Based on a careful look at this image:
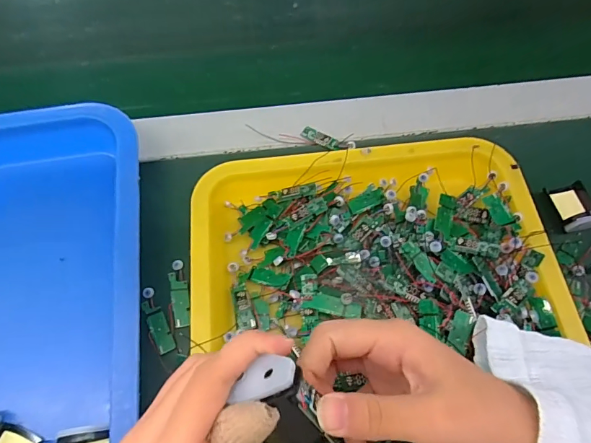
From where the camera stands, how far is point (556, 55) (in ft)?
4.55

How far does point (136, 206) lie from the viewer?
308mm

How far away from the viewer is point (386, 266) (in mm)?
310

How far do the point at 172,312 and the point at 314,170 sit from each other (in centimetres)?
15.7

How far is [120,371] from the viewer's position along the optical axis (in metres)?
0.26

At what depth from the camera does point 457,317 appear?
0.27m

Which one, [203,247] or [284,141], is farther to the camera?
[284,141]

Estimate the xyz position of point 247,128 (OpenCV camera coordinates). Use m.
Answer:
(-0.045, -0.086, 0.375)

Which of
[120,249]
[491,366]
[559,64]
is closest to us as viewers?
[491,366]

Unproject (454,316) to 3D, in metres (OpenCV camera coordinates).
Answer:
(0.105, 0.062, 0.268)

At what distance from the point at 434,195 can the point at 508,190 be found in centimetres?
5.5

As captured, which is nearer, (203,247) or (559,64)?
(203,247)

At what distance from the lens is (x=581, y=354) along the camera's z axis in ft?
0.75

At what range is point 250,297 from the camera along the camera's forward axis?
1.017 feet

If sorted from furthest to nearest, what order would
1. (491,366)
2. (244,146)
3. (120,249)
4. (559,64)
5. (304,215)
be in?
(559,64)
(244,146)
(304,215)
(120,249)
(491,366)

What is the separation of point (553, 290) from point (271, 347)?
0.721 feet

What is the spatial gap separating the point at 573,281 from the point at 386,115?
0.21m

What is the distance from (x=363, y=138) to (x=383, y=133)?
2.0 cm

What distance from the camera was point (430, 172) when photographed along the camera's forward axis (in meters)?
0.34

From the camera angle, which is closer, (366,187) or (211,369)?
(211,369)

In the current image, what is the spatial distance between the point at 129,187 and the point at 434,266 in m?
0.23

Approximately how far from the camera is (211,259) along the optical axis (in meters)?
0.30

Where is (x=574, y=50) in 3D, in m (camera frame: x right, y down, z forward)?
(0.904, -0.555, 1.326)
